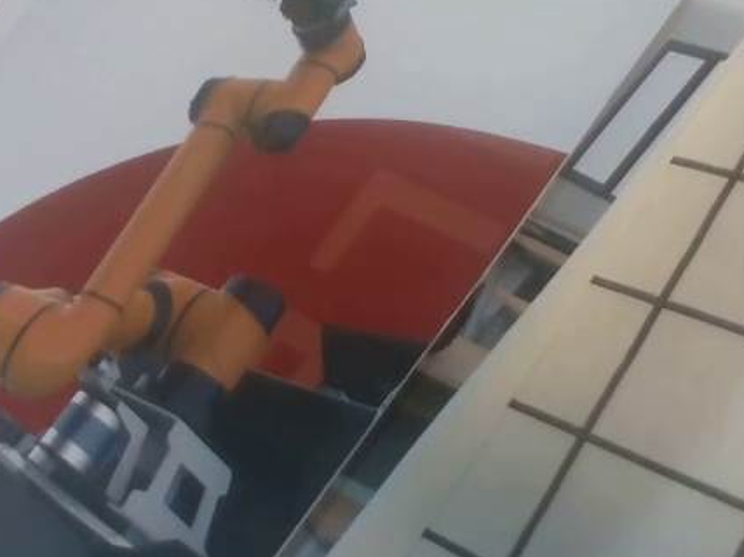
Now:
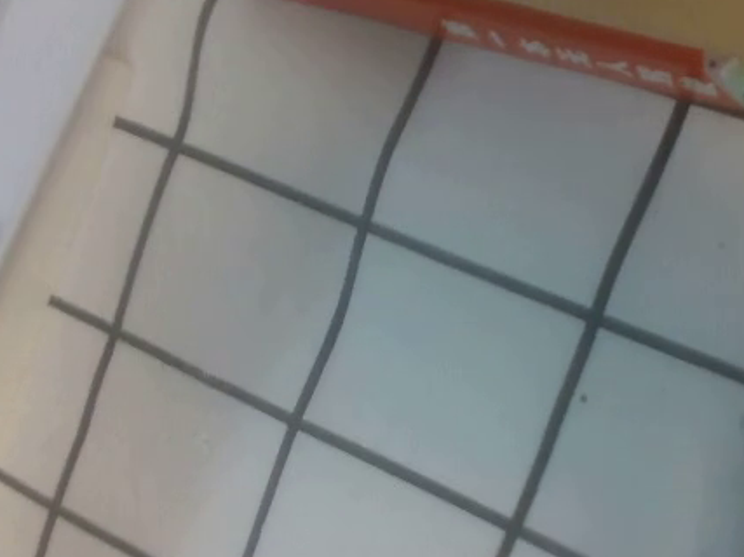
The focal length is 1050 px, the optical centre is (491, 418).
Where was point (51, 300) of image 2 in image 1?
[674, 160]
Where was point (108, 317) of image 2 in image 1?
[730, 167]
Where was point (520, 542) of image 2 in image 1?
out of view
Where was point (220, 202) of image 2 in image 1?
out of view
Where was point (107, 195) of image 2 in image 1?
[739, 87]
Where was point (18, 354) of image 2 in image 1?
[638, 196]
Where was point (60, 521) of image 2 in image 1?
[665, 312]
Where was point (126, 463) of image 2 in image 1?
[740, 265]
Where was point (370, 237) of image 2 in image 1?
out of view
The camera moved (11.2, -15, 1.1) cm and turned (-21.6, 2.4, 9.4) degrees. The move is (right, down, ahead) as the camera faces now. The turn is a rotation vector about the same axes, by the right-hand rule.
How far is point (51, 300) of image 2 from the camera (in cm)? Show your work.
In image 1: (674, 160)
Lens distortion: small
With the camera's turn undone = (674, 160) rotated by (21.6, -2.4, -9.4) degrees = (570, -354)
Parallax in y = -354 − 300 = -654 px
Pixels from centre = -354 − 418 = -772 px
Depth = (focal length × move down − pixels from centre × move ahead) / parallax = (1050 × (-15) − (-772) × 1.1) / (-654) = (-15750 − (-849.2)) / (-654) = -14900.8 / (-654) = 22.8 cm
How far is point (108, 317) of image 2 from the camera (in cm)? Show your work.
In image 1: (730, 167)
Lens distortion: small
With the camera's turn undone = (730, 167) rotated by (21.6, -2.4, -9.4) degrees = (637, -354)
Parallax in y = -354 − 317 = -671 px
Pixels from centre = -354 − 418 = -772 px
Depth = (focal length × move down − pixels from centre × move ahead) / parallax = (1050 × (-15) − (-772) × 1.1) / (-671) = (-15750 − (-849.2)) / (-671) = -14900.8 / (-671) = 22.2 cm
